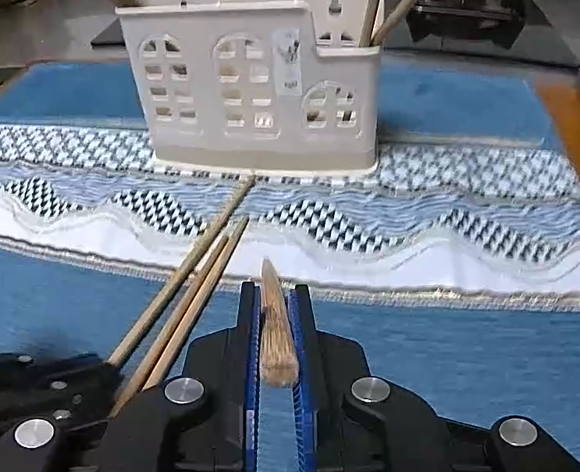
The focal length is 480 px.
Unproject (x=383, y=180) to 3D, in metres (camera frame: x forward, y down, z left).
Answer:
(0.370, -0.042, -0.073)

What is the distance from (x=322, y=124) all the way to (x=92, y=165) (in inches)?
8.46

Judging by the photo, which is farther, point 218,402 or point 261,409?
point 261,409

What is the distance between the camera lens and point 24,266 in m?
0.325

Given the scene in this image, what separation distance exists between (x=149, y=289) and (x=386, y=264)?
0.157 m

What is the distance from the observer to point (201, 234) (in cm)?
34.3

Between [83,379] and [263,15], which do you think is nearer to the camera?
[83,379]

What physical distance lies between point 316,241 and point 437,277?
0.282ft

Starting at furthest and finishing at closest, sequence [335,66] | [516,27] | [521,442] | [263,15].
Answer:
[516,27], [335,66], [263,15], [521,442]

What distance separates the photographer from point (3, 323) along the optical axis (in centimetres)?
28.8

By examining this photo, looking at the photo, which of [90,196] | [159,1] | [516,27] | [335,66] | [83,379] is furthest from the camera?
[516,27]

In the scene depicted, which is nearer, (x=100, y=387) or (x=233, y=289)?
(x=100, y=387)

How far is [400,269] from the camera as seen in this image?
309 mm

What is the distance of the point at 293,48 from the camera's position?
0.304m

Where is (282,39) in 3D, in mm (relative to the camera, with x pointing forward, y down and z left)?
(299, -129, 4)

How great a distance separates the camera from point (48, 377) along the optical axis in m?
0.215

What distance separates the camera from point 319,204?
354 millimetres

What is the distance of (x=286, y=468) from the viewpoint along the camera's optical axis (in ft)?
0.738

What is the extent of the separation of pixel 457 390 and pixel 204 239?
193 millimetres

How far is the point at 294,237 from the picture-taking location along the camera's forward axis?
0.334 meters

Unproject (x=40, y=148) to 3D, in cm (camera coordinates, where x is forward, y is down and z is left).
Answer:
(43.0, -8.3, 25.0)

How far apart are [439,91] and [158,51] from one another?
29.9 cm

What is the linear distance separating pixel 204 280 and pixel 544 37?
0.640 metres
